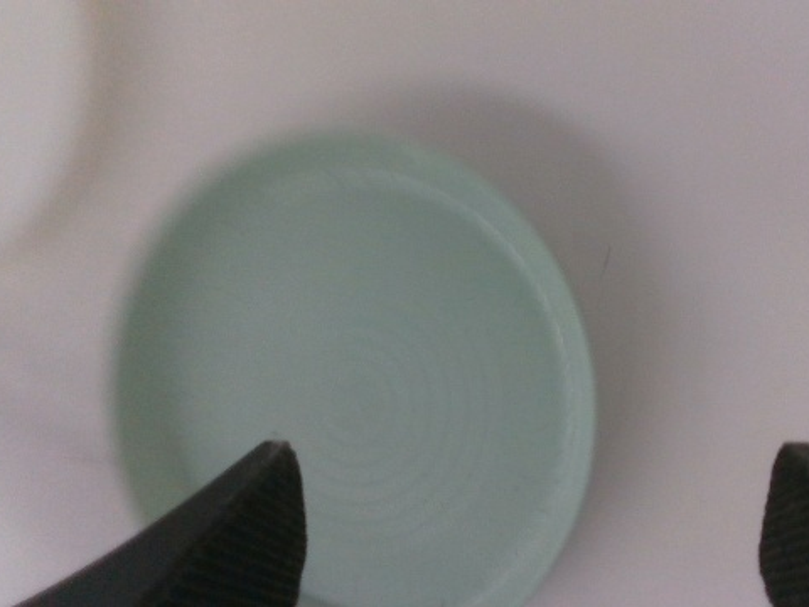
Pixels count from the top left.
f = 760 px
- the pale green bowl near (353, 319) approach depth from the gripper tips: 153 millimeters
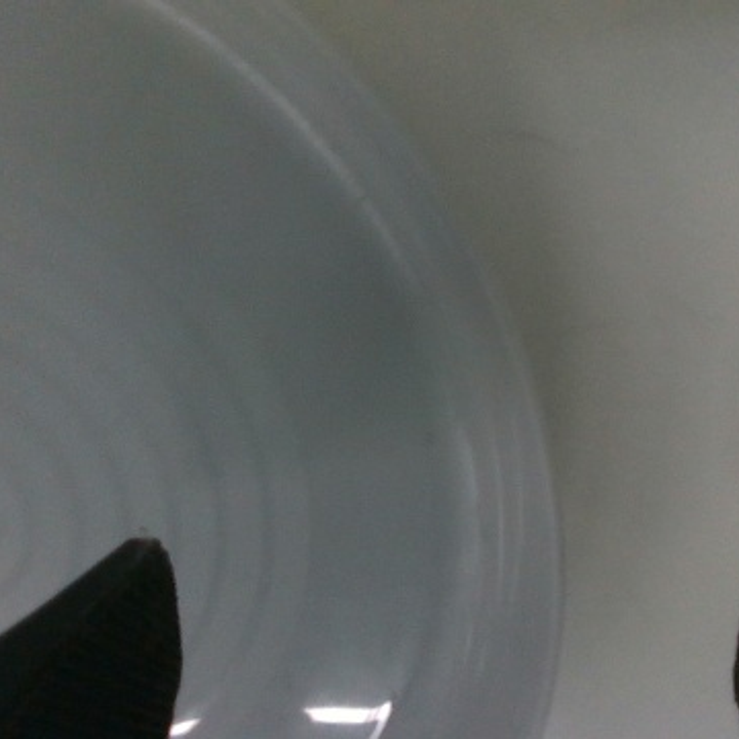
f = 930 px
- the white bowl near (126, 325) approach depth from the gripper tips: 27 millimeters
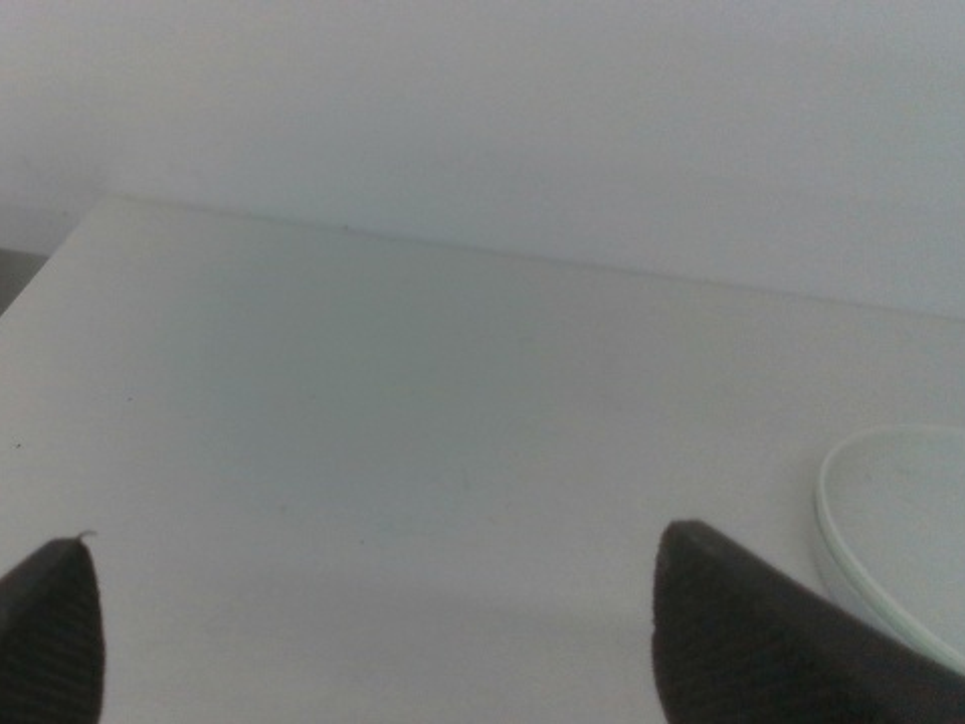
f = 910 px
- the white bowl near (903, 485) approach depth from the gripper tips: 282 millimeters
